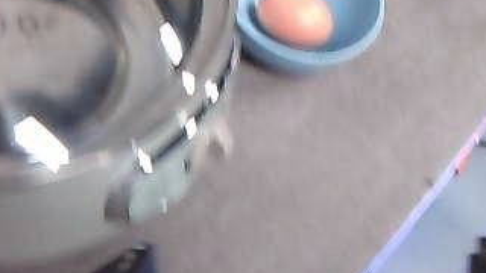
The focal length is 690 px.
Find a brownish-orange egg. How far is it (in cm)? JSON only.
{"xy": [292, 12], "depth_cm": 48.9}
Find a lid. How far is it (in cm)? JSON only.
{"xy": [15, 15], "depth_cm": 42.4}
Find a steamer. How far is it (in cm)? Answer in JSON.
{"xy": [0, 199], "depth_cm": 29.6}
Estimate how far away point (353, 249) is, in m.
0.460
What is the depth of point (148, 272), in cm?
12.4
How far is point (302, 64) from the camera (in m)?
0.464
